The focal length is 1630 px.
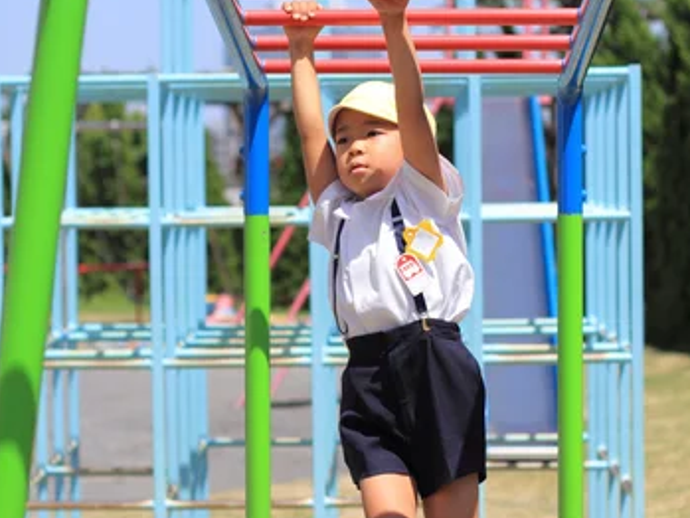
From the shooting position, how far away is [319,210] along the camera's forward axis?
3.67m

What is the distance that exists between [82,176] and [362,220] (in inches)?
873

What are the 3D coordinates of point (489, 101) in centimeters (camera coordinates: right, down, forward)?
(92, -100, 1038)

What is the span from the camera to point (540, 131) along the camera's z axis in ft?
33.3

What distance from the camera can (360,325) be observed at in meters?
3.51

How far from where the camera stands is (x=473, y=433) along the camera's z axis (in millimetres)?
3479

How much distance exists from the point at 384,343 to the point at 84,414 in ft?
30.9

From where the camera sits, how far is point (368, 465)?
3.42 meters

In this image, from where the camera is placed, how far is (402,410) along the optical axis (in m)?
3.45

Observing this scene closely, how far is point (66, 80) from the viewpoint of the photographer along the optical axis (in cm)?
204

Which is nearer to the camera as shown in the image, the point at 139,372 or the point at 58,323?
the point at 58,323

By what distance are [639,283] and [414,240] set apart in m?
2.93

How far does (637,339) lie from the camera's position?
640 centimetres

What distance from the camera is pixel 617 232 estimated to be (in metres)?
6.90

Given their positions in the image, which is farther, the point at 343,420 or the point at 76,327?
the point at 76,327

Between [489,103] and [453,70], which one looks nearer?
[453,70]

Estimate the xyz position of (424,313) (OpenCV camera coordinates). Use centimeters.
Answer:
(17, 12, 350)

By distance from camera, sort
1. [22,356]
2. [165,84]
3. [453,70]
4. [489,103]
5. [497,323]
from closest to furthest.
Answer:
[22,356], [453,70], [165,84], [497,323], [489,103]

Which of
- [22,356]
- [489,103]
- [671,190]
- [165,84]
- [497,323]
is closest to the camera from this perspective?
[22,356]

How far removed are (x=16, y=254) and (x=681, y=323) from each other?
13.6 meters

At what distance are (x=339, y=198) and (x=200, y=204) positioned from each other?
162 inches

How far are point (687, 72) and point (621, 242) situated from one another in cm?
861

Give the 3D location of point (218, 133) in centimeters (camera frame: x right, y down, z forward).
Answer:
(-285, -282, 3671)
